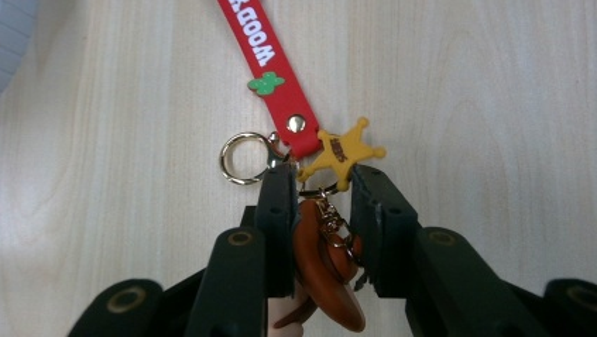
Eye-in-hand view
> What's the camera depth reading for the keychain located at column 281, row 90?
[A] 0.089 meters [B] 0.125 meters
B
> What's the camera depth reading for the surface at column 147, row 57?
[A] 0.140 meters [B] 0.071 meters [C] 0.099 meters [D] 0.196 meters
A
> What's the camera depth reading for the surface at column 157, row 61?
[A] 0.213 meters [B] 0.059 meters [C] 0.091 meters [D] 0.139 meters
D
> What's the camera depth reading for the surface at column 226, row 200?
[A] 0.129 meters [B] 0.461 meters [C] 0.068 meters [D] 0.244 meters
A
